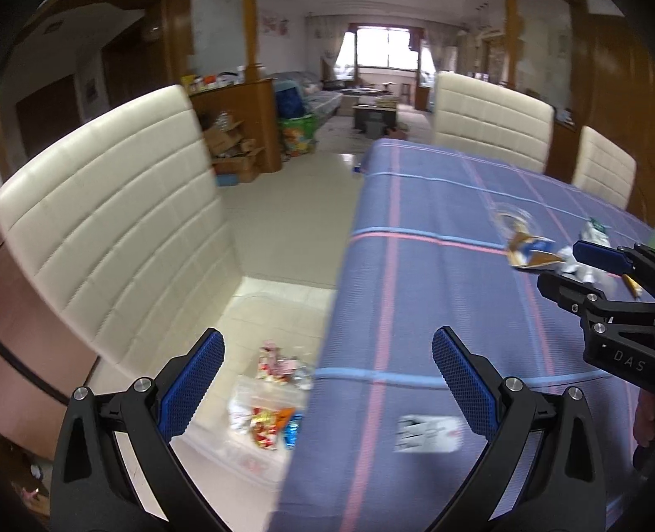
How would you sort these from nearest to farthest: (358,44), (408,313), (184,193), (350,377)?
(350,377)
(408,313)
(184,193)
(358,44)

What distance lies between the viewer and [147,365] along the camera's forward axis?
336mm

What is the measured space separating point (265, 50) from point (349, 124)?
1821mm

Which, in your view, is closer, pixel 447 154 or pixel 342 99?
pixel 447 154

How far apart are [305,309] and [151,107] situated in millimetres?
524

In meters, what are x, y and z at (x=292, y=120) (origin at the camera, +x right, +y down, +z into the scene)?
(-0.341, -1.420, 2.216)

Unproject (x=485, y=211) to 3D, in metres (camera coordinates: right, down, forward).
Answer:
(0.229, -0.077, 0.315)

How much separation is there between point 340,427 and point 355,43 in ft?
20.46

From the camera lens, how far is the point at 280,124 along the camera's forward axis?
7.316ft

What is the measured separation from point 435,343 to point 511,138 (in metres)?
0.76

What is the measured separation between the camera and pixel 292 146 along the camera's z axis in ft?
7.73

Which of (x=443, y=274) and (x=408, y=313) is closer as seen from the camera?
(x=408, y=313)

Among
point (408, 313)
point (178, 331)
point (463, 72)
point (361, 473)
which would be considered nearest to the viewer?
point (361, 473)

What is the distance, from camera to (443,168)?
42.2 cm

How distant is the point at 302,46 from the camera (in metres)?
3.83

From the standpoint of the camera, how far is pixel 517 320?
0.19m

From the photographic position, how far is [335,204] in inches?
69.52

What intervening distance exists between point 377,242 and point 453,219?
4.65 inches

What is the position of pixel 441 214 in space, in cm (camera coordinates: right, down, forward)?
(14.9, -6.8, 30.9)

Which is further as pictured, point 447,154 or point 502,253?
point 447,154

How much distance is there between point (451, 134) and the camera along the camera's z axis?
0.58 m

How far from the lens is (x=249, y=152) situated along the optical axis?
6.462ft

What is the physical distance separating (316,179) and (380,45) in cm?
460.4
